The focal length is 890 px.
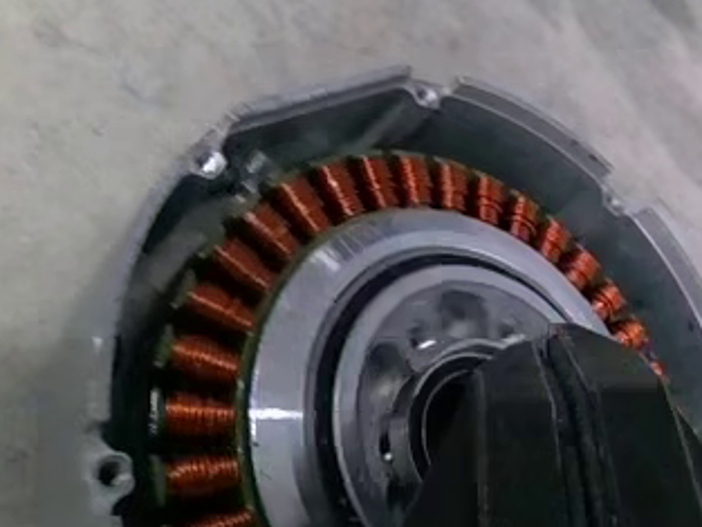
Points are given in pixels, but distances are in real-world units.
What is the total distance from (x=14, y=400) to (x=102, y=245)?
22mm

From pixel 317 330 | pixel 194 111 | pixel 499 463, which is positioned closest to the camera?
pixel 499 463

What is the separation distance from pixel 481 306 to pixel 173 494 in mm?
45

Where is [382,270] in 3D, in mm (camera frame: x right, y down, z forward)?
(4, 1, 107)

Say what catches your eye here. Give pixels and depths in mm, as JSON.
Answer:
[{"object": "motor housing", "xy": [243, 436], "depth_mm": 93}]

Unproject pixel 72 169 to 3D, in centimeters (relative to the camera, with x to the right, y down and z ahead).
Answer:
(-3.4, -1.2, 11.7)

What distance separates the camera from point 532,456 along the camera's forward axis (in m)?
0.070

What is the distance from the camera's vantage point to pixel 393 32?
0.506 feet

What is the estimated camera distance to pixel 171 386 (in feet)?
0.305

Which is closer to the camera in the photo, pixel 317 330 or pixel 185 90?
pixel 317 330

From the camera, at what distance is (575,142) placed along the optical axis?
0.130 meters

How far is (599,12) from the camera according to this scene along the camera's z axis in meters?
0.190

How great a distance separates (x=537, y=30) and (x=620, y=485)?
12.9 centimetres

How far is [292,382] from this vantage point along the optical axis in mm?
97

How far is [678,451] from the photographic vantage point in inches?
2.68

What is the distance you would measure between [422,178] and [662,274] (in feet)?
0.139

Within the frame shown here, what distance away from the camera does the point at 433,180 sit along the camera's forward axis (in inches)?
4.72

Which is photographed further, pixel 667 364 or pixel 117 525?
pixel 667 364
